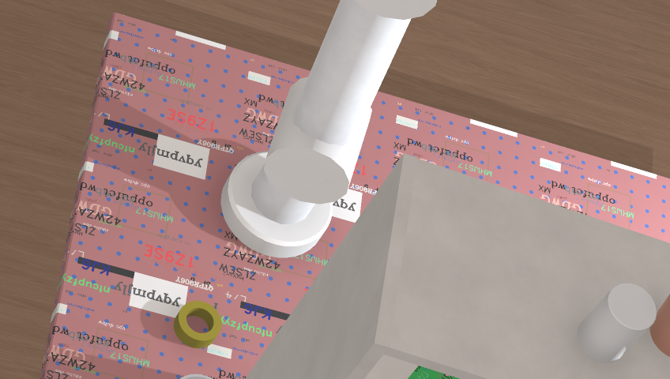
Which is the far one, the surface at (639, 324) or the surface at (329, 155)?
surface at (329, 155)
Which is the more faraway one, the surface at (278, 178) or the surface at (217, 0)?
surface at (217, 0)
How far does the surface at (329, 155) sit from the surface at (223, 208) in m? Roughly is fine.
0.2
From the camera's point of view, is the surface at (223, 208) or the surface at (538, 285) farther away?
surface at (223, 208)
